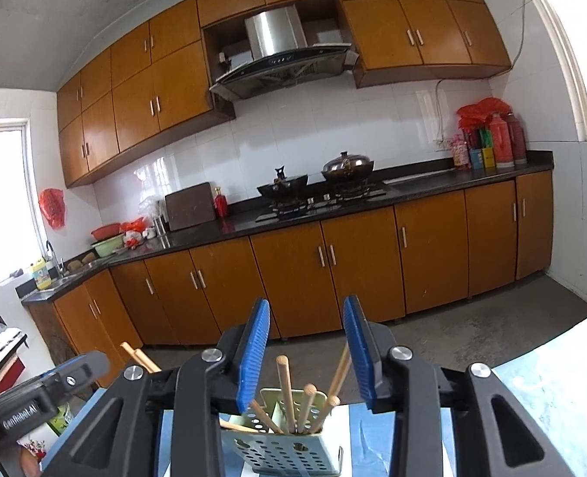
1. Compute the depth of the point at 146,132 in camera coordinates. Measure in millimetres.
1503 mm, roughly.
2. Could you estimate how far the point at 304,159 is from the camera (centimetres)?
That's 179.6 cm.
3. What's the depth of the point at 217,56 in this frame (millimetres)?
1499 mm or so.
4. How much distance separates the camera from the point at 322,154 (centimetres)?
Its depth is about 177.4 cm.
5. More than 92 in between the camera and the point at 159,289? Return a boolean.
false
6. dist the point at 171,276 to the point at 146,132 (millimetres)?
Estimated: 967 mm.
